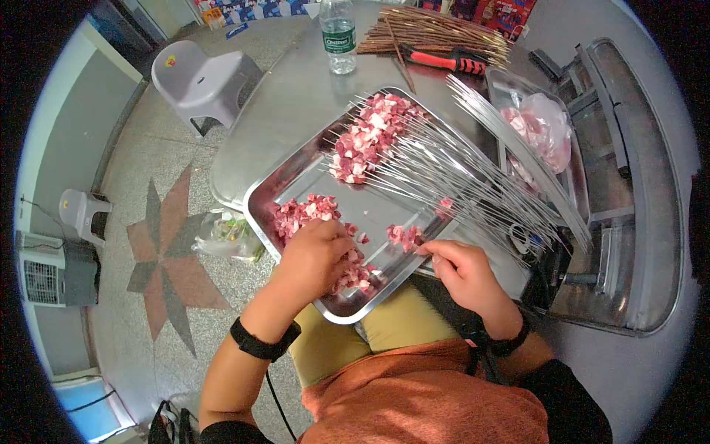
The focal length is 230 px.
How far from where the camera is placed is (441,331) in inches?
14.87

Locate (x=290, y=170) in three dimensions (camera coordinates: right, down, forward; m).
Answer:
(-0.124, -0.101, 0.381)

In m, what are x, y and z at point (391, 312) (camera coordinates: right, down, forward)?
(0.058, 0.162, 0.411)

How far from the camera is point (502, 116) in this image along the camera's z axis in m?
0.33

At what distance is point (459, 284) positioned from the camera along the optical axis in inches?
9.16

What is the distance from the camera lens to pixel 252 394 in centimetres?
19.5

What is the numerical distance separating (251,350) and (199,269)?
0.95 m

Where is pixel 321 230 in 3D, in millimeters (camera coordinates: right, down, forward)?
(-47, 4, 268)

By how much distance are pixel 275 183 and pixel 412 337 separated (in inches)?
14.90

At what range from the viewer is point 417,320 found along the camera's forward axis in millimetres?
393

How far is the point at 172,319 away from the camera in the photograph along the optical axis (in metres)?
0.85

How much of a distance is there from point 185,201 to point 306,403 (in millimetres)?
1113

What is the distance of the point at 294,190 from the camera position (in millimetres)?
368

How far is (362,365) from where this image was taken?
36.5 cm

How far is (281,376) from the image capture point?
0.78m
